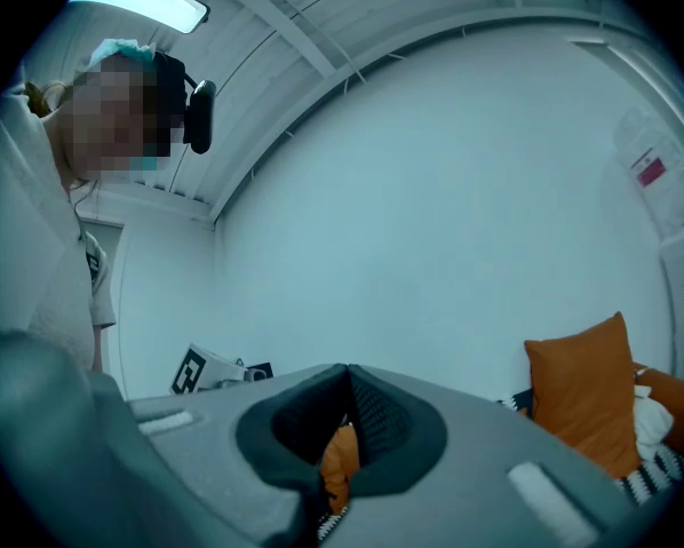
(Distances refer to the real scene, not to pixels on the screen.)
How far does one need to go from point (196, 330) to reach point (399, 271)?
1.84 metres

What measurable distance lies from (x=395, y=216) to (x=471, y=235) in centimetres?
32.8

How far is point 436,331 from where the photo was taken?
582 millimetres

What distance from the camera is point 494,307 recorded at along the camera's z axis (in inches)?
18.87

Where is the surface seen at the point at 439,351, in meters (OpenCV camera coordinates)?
(0.368, 0.293, 0.562)

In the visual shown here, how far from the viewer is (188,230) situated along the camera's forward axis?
158.5cm

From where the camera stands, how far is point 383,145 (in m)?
0.81

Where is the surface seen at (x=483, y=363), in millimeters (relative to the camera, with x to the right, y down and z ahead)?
(505, 318, 468)

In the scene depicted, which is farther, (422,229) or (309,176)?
(309,176)

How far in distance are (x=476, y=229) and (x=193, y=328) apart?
2186 millimetres

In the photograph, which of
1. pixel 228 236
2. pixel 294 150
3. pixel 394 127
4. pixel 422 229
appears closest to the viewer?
pixel 422 229

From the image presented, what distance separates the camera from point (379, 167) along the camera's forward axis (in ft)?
2.64

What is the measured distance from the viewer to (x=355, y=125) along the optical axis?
94.2 cm

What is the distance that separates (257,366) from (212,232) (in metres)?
1.74

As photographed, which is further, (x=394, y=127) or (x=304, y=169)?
(x=304, y=169)

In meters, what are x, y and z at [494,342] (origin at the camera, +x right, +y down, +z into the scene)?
(0.537, 0.239, 0.459)

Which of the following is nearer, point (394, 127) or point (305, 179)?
point (394, 127)

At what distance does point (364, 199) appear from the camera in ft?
2.72

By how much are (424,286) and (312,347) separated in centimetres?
64.9

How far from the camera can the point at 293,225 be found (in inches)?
43.37

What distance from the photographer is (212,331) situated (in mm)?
1455

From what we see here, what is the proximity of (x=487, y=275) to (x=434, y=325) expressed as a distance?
0.27 meters

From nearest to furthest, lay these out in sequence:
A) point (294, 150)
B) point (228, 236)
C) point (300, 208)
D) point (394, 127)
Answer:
point (394, 127)
point (300, 208)
point (294, 150)
point (228, 236)
